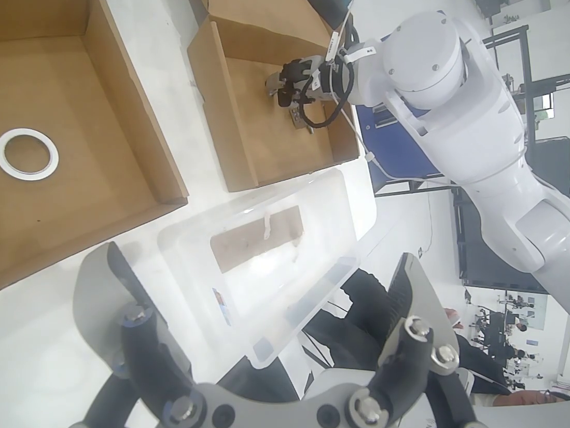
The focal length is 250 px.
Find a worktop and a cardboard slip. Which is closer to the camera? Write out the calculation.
Worktop: pixel (26, 334), depth ≈ 23.2 cm
Cardboard slip: pixel (248, 235), depth ≈ 42.5 cm
Comparison: 23.2 < 42.5
Closer to the camera: worktop
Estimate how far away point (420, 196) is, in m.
3.255
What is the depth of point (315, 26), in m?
0.455
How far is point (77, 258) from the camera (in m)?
0.263
